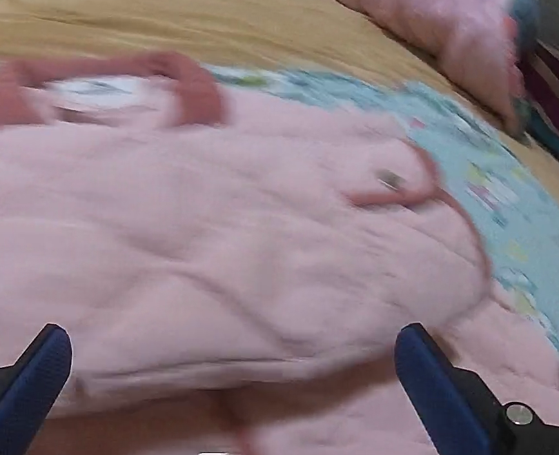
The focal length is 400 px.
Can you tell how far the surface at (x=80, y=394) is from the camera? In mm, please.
137
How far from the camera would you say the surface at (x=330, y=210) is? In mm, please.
217
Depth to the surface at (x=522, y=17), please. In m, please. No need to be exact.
0.56
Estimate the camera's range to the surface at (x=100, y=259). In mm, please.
161
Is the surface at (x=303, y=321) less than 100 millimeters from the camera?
no
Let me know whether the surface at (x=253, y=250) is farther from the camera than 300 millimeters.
no
